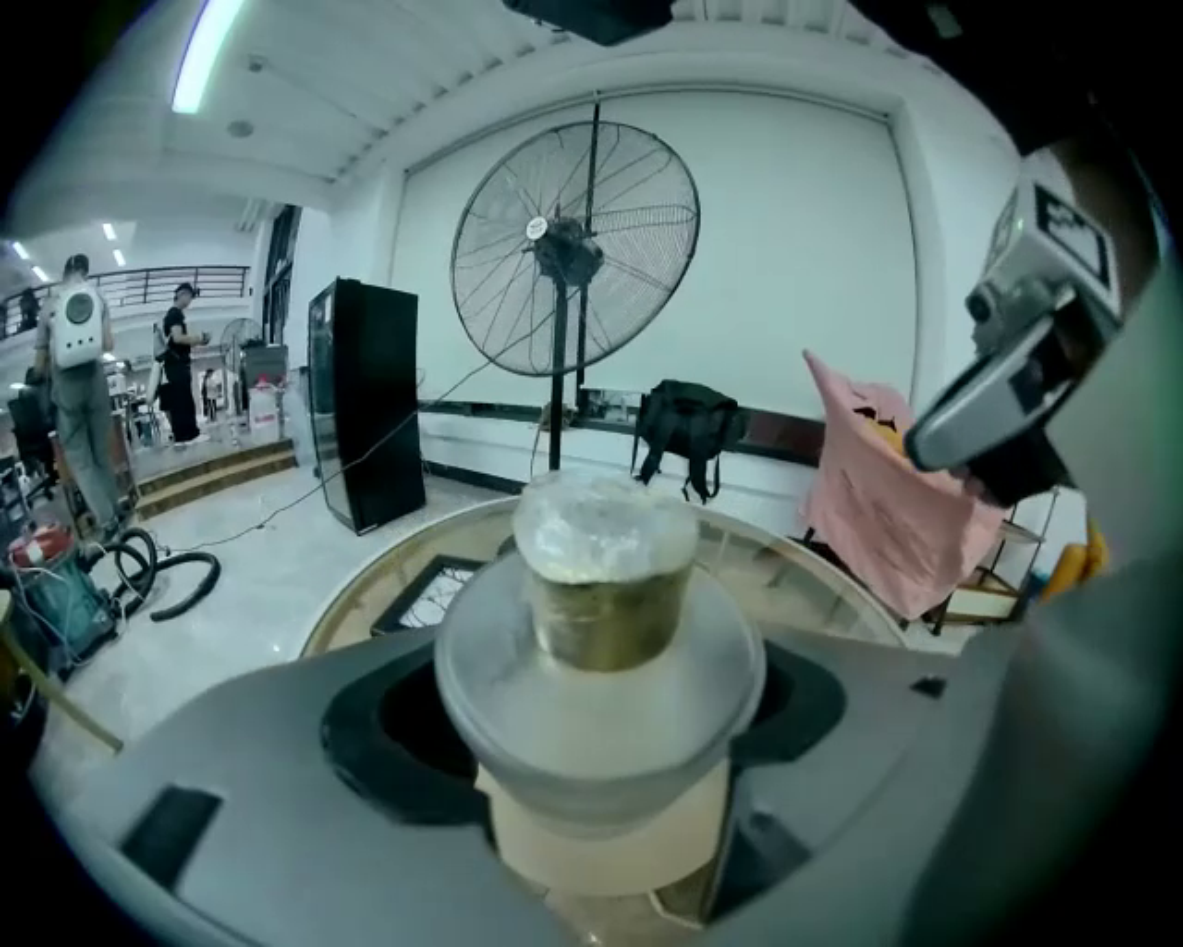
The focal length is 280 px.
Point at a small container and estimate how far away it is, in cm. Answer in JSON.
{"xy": [603, 620], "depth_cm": 6.6}
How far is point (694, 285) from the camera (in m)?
1.203
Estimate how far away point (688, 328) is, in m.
1.278
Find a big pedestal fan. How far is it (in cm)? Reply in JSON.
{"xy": [579, 239], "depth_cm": 66.0}
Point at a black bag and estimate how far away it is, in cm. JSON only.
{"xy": [686, 428], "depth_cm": 119.1}
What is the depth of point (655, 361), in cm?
138.8
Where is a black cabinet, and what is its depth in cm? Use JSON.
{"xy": [376, 424], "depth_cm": 105.6}
